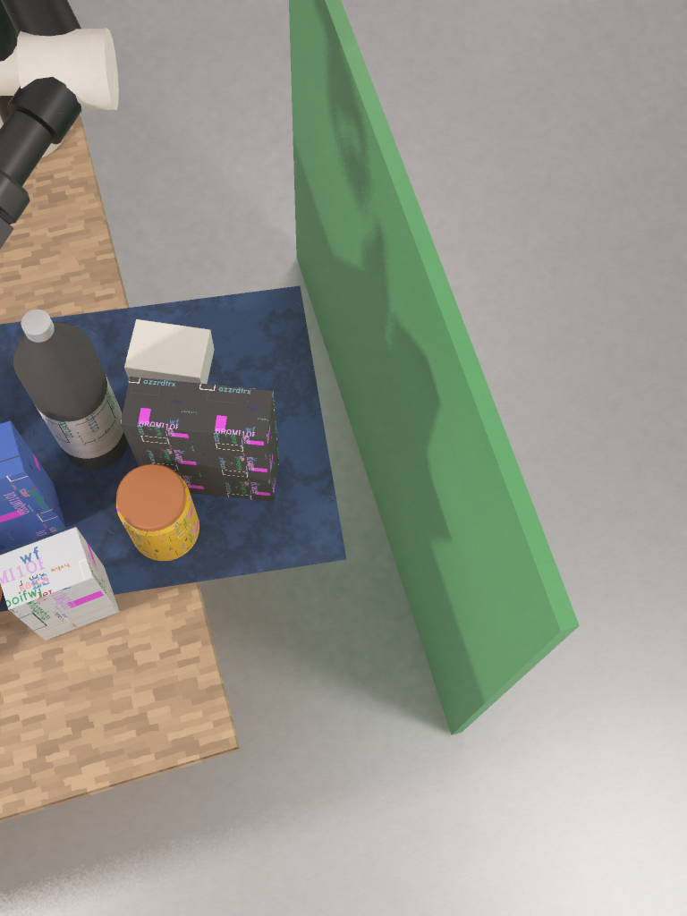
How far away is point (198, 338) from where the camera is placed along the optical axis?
4.419 feet

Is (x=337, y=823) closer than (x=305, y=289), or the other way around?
(x=337, y=823)

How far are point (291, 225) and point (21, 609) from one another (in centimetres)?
131.7

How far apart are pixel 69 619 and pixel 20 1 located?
67.4 centimetres

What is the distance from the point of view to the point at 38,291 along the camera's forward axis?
56.48 inches

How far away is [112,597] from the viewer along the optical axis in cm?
124.3

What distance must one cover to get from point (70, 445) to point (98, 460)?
0.189 feet

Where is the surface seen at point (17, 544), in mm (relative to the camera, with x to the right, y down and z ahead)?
(-409, 108, 1299)

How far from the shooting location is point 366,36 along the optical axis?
2429 millimetres

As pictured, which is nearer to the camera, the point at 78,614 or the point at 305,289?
the point at 78,614

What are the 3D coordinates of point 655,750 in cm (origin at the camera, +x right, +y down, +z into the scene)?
(55.6, 52.1, 184.9)

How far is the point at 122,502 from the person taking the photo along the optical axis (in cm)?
118.6

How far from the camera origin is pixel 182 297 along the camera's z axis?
216.1cm

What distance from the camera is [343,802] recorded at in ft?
5.92

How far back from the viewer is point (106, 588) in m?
1.21

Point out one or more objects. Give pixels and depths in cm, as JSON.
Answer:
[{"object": "bottle", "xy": [70, 390], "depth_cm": 112.7}, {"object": "box", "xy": [56, 584], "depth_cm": 111.4}]

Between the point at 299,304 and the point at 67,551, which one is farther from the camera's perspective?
the point at 299,304

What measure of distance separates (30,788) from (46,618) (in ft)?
0.66
